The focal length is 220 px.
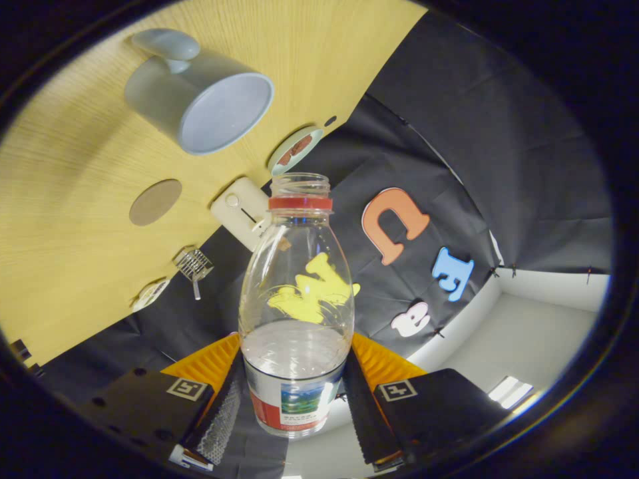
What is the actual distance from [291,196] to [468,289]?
1461mm

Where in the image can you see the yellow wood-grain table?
[62, 219]

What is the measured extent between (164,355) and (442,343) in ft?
6.099

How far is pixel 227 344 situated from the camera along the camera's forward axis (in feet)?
0.356

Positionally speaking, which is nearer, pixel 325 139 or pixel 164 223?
pixel 164 223

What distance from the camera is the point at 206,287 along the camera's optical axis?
0.801 m

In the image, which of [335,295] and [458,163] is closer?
[335,295]

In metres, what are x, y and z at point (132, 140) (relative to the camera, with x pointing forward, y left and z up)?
(0.150, 0.203, 0.134)

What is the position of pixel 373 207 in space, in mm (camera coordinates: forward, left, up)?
(880, -224, 154)

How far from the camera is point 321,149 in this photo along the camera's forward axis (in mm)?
796

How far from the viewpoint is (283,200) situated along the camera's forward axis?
0.099 metres

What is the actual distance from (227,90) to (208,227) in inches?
25.12

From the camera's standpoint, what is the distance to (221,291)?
2.675ft

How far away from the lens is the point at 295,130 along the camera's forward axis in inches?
19.17

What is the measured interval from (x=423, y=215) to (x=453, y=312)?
778mm

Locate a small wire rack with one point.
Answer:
(193, 264)

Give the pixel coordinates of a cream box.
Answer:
(239,209)

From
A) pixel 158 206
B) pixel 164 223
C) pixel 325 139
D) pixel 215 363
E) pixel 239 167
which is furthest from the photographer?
pixel 325 139

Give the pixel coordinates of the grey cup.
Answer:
(199,92)

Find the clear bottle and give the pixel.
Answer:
[295, 306]

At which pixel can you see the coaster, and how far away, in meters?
[155,201], 0.299 meters

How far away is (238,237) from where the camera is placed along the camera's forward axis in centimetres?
48.2

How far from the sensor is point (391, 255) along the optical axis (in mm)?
948
